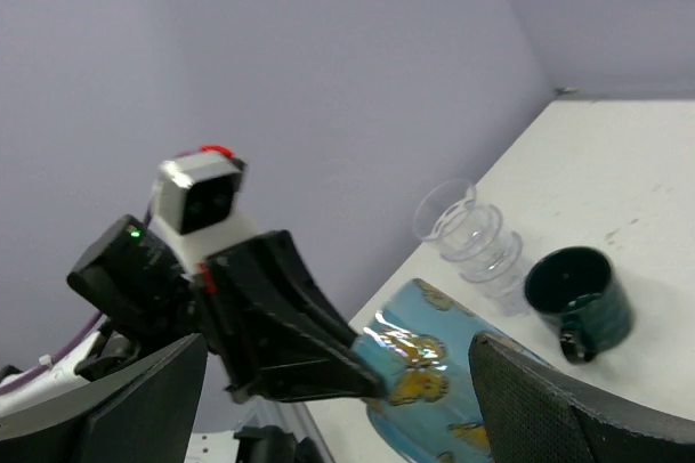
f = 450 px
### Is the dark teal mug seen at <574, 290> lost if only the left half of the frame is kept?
yes

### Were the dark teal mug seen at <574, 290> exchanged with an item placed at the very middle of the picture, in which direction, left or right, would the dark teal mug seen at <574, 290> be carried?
left

